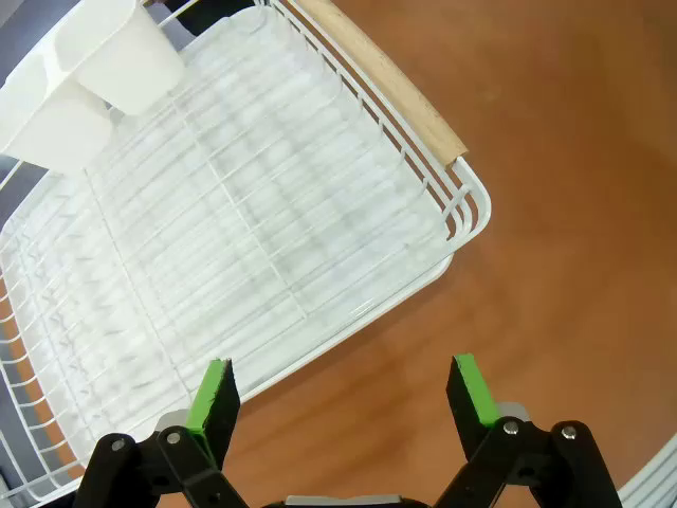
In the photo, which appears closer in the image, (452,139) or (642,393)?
(452,139)

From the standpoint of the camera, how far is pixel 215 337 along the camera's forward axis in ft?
0.98

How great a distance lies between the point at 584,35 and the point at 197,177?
41.4 centimetres

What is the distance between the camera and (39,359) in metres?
0.32

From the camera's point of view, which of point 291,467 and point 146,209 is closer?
point 291,467

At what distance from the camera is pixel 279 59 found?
12.66 inches

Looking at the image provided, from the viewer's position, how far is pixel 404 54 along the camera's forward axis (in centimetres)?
30.9

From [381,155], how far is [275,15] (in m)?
0.19

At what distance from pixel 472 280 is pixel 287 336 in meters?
0.15

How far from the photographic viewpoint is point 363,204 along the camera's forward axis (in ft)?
0.97

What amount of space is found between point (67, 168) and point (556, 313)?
1.424ft

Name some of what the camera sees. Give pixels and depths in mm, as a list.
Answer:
- white cutlery holder (95, 75): 218 mm

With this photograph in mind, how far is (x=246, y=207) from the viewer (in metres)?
0.31

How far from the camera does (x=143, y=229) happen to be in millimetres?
319

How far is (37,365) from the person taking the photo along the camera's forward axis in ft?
1.06

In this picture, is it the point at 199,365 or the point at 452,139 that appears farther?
the point at 199,365

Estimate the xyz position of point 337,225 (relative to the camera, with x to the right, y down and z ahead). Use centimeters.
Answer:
(0.0, -2.6, 29.7)

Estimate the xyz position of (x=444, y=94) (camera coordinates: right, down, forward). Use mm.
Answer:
(92, -142, 300)
